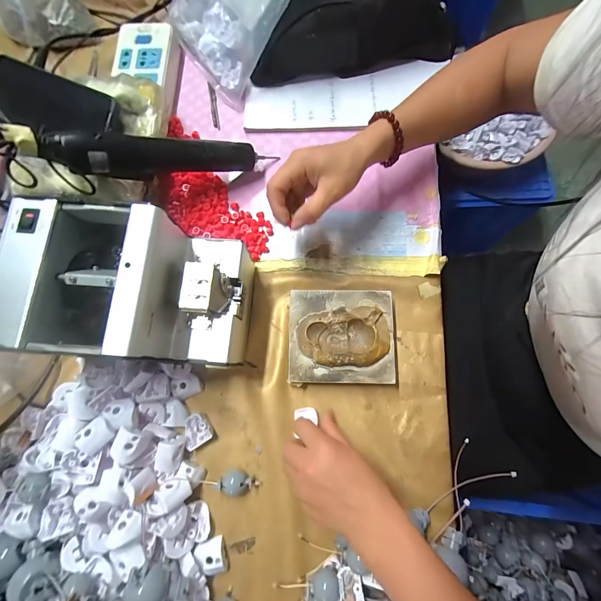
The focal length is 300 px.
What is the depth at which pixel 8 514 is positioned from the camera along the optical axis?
1.020ft

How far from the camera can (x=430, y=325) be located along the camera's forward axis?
0.367 meters

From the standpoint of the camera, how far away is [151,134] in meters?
0.380

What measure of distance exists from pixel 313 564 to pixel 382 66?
25.47 inches

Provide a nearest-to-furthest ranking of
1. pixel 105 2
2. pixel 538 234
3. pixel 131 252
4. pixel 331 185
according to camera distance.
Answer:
pixel 131 252 → pixel 331 185 → pixel 105 2 → pixel 538 234

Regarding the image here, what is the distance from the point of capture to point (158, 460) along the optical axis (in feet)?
1.046

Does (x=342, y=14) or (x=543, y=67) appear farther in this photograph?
(x=342, y=14)

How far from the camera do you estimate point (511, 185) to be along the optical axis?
0.856 metres

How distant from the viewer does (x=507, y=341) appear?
40.9 cm

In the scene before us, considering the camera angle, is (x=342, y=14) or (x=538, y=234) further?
(x=538, y=234)

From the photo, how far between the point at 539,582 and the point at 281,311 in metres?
0.671

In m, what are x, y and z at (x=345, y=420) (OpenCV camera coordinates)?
(0.051, 0.135, 0.344)

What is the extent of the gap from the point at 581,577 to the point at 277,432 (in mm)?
645

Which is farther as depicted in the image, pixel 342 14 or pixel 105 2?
pixel 105 2

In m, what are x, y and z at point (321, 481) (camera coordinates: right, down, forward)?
(0.017, 0.152, 0.256)

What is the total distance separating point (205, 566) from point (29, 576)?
0.153 meters

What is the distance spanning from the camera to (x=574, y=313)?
8.97 inches

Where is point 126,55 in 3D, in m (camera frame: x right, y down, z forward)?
(-0.261, -0.367, 0.455)

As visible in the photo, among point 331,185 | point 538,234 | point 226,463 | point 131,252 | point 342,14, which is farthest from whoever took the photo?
point 538,234

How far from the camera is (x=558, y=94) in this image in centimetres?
25.6

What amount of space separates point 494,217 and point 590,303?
852 millimetres

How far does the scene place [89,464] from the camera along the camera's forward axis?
311mm

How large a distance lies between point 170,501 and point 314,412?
0.548 ft
